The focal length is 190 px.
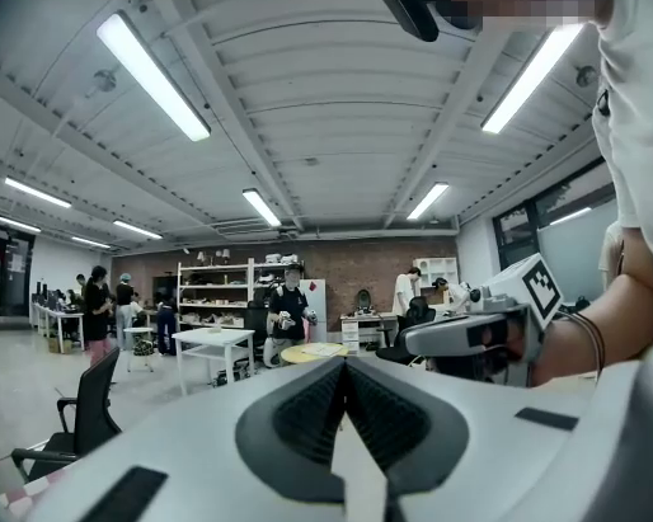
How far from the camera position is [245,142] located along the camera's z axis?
1679 mm

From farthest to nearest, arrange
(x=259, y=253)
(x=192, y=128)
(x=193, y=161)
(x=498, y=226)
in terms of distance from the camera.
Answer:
(x=259, y=253) > (x=498, y=226) > (x=193, y=161) > (x=192, y=128)

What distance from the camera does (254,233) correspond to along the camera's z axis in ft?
13.88

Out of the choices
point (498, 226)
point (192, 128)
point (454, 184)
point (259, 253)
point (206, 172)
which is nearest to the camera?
point (192, 128)

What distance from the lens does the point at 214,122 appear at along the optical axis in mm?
1551

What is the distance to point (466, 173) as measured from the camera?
2399mm

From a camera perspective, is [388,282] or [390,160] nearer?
[390,160]

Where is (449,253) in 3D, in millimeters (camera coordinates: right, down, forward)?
(3064, -200, 4258)

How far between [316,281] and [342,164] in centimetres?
227.3

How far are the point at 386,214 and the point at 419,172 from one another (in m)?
1.58

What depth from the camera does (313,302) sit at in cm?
377.6

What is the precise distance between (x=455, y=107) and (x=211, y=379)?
4227mm

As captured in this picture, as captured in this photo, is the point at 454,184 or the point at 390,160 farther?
the point at 454,184

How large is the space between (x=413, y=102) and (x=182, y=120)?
1.99 meters

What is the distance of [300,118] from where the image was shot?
1.65 meters

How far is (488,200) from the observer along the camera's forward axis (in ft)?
9.67

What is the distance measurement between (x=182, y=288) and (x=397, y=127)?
541.7 centimetres

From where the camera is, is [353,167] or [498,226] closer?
[353,167]

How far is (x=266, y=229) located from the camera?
4.10m

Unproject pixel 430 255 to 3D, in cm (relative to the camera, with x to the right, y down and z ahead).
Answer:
(252.8, -13.0, 429.8)

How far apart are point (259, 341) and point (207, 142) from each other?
10.481 feet

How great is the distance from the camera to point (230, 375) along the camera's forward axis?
1.67 meters

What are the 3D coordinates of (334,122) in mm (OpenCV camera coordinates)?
(71, -1426, 1716)
